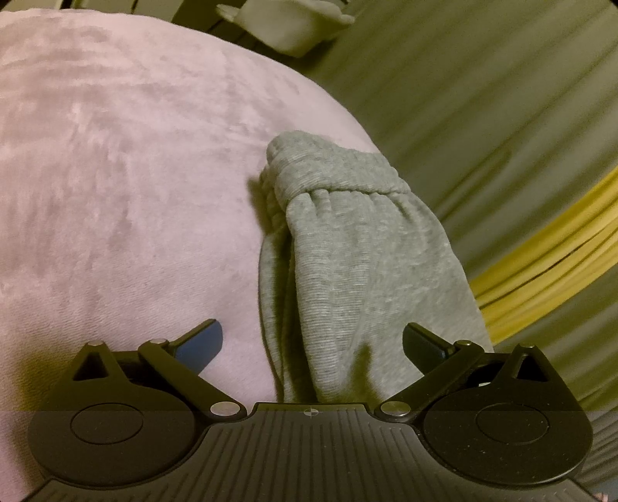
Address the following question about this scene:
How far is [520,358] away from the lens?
70 mm

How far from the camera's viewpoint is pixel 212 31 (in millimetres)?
1092

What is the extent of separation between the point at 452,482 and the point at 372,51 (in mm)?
1505

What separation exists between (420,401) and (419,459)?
21 millimetres

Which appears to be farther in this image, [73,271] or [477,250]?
[477,250]

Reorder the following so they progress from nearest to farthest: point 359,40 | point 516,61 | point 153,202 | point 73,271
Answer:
point 73,271
point 153,202
point 516,61
point 359,40

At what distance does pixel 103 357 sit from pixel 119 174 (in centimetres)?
11.0

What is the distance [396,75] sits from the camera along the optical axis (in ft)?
3.526

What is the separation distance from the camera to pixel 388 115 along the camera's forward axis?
113.4 centimetres

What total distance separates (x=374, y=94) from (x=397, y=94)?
0.114 metres

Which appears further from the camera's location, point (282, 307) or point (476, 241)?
point (476, 241)

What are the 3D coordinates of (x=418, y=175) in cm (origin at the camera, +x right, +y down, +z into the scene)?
(43.4, -31.9, 109.6)

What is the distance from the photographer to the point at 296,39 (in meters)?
1.050

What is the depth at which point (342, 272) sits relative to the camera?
0.510 ft

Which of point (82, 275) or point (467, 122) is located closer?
point (82, 275)

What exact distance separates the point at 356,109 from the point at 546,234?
98.1cm

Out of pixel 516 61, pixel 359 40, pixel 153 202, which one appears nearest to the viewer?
pixel 153 202

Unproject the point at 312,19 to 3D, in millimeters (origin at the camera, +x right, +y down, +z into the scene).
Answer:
(5, -1015, 954)

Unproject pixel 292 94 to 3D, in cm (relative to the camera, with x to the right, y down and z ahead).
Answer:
(-2.6, -22.4, 36.6)

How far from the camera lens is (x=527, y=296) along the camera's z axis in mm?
881

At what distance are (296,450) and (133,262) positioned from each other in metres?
0.113

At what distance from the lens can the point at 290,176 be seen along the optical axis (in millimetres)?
169

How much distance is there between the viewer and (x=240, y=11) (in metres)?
0.949
